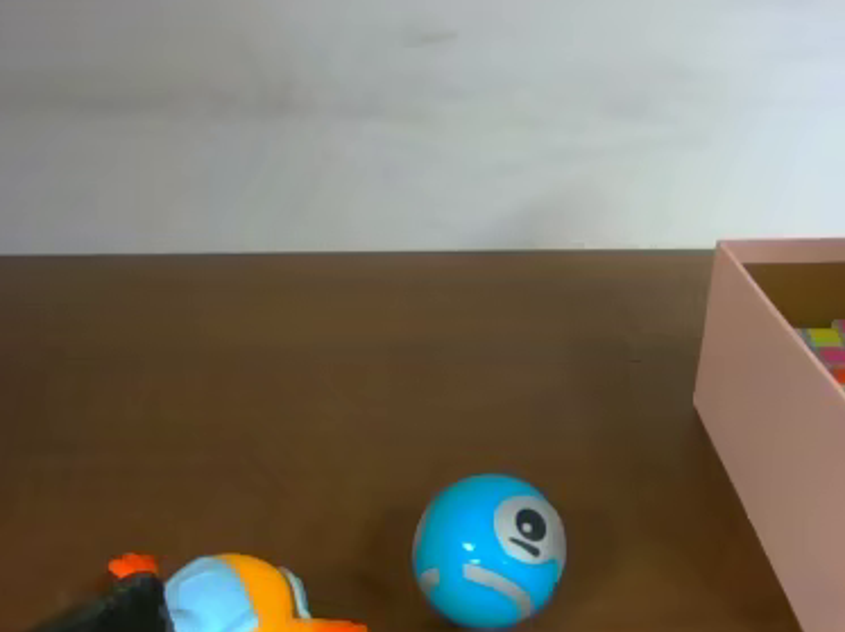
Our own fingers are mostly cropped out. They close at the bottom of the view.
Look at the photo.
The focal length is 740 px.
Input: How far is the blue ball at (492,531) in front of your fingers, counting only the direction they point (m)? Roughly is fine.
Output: Approximately 0.14 metres.
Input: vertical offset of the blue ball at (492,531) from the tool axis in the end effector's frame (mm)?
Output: 101 millimetres down.
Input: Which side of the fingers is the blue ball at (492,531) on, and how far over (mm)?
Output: 13 millimetres left.
